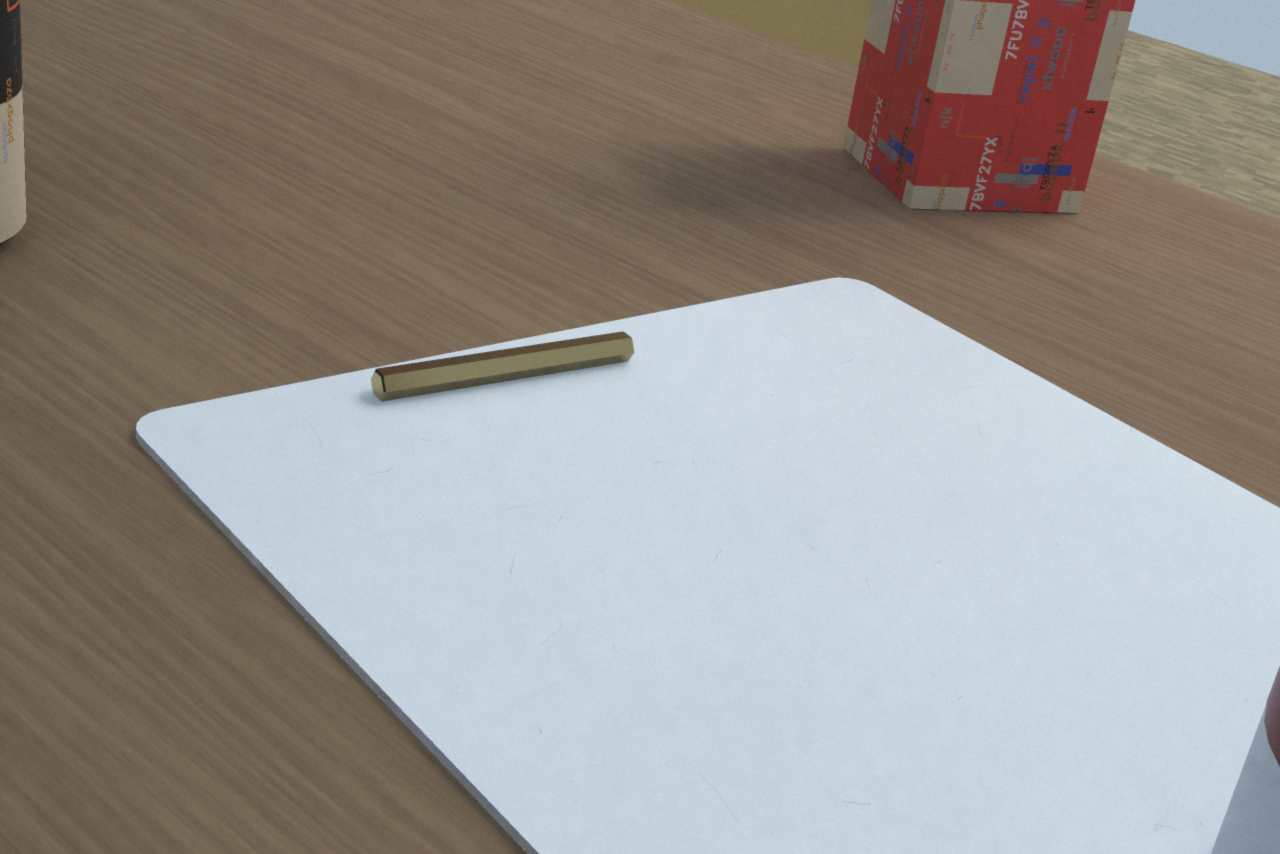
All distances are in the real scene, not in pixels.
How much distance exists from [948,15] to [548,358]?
9.23 inches

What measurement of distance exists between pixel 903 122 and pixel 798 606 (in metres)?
0.311

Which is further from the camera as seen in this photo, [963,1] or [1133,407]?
[963,1]

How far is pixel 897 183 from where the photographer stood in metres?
0.660

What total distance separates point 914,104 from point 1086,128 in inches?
2.65

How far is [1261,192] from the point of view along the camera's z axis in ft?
12.610

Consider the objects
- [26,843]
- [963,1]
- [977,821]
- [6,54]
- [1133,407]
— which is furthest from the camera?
[963,1]

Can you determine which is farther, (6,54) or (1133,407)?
(1133,407)

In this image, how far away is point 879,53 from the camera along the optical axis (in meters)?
0.674

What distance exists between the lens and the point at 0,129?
488mm

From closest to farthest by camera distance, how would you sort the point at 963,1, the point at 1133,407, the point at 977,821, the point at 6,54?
the point at 977,821, the point at 6,54, the point at 1133,407, the point at 963,1

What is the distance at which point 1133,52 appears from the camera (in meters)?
4.862

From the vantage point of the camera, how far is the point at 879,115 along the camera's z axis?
2.212ft

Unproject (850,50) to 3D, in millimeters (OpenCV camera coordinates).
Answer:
(188, -337, 1557)

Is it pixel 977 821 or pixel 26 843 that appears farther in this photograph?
pixel 977 821

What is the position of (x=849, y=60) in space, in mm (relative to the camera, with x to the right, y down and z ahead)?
(188, -329, 1560)

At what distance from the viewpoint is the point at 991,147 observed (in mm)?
648

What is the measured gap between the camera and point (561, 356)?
0.479 meters

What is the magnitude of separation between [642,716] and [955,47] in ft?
1.165

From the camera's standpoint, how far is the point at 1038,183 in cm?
66.1

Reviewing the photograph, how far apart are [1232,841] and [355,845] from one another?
6.14 inches

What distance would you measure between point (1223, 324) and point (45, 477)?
0.388 m

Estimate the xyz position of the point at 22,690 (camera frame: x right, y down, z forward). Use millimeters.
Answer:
(-119, 51, 334)
